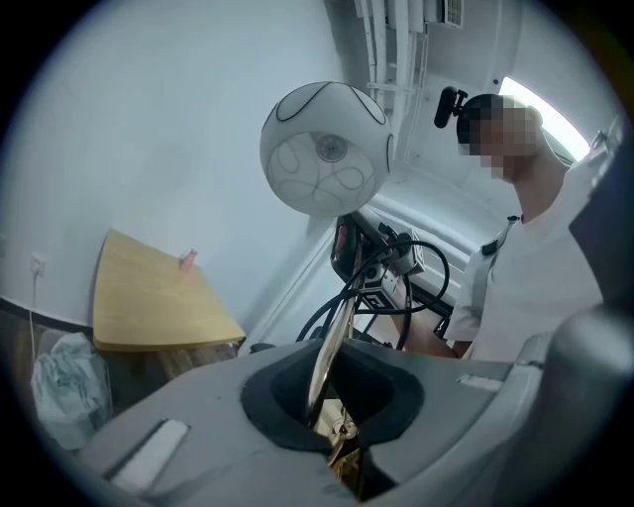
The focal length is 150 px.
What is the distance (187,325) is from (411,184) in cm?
248.0

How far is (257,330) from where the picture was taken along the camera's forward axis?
4.599 feet

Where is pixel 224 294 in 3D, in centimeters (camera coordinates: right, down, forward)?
(-88.4, 37.6, 122.7)

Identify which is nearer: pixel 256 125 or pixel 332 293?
pixel 256 125

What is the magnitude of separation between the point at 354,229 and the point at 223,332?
0.721 metres

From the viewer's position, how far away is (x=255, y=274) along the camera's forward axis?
1.467 metres

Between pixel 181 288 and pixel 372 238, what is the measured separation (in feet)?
2.917

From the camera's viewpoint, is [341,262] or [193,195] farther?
[193,195]

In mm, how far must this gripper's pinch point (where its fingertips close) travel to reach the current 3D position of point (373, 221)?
168

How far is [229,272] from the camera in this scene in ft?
3.829

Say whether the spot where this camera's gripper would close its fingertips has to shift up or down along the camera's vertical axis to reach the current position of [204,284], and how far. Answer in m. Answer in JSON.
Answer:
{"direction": "down", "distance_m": 0.138}

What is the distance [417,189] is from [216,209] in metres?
2.210

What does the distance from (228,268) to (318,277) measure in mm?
837

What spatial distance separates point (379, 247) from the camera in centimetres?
23.3

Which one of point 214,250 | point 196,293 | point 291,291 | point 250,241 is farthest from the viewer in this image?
point 291,291

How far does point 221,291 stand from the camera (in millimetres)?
1181

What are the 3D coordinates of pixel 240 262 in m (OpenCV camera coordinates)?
(-0.698, 0.077, 1.221)

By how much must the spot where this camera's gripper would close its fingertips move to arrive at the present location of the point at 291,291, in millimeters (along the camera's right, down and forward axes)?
(-292, 329, 1369)

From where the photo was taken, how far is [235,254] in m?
1.138

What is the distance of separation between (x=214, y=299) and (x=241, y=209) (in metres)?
0.633

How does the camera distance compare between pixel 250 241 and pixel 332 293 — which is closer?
pixel 250 241

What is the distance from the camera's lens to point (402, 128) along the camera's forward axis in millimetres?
1336

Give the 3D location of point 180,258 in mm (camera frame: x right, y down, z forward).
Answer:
(-892, 31, 757)

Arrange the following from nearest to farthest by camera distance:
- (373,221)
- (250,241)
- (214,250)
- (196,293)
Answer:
(373,221) → (196,293) → (214,250) → (250,241)

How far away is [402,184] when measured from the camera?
5.671 feet

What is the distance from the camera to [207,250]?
35.57 inches

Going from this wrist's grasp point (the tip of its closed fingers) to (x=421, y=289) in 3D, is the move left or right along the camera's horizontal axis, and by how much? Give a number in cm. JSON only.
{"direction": "right", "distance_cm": 126.4}
